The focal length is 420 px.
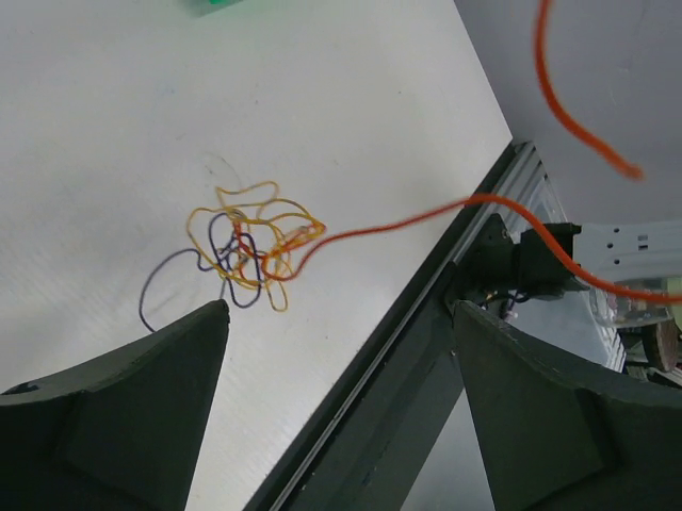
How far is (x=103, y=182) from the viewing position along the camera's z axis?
298 mm

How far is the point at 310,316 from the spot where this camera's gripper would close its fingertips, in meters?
0.262

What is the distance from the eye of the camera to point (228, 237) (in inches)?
14.06

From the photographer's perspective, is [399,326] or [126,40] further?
[399,326]

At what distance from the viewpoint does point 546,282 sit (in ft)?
1.579

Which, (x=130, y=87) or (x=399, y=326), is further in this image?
(x=399, y=326)

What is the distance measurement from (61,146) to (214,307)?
0.753 feet

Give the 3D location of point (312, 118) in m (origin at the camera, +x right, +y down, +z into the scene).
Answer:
(-0.032, -0.148, 0.429)

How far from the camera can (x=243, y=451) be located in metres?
0.349

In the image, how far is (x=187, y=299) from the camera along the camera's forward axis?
0.330 meters

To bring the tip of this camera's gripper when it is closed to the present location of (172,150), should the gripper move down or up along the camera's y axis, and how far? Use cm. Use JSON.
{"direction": "up", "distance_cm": 10.6}

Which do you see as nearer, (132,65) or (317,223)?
(132,65)

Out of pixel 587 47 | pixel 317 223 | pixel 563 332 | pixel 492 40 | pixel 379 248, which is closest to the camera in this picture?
pixel 317 223

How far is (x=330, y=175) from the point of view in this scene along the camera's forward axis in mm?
439

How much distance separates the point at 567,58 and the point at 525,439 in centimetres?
71.7

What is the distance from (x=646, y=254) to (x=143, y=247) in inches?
18.32

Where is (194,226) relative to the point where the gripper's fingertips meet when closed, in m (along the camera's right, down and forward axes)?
(-0.120, -0.046, 0.190)

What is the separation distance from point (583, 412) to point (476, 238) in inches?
21.78

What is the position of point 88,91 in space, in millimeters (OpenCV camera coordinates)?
(-183, -123, 296)

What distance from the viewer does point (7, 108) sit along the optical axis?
265mm

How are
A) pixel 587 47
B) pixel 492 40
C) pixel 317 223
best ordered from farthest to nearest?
pixel 492 40 → pixel 587 47 → pixel 317 223

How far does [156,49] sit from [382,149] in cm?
25.7

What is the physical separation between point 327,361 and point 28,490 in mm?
362

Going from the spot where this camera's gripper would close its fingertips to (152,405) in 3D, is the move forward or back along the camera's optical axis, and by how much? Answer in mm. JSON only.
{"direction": "back", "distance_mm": 58}

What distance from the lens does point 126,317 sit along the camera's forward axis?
30.0 cm

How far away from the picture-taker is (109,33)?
0.308m

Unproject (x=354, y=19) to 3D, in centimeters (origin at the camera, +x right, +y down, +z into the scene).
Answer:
(1.2, -28.2, 48.2)
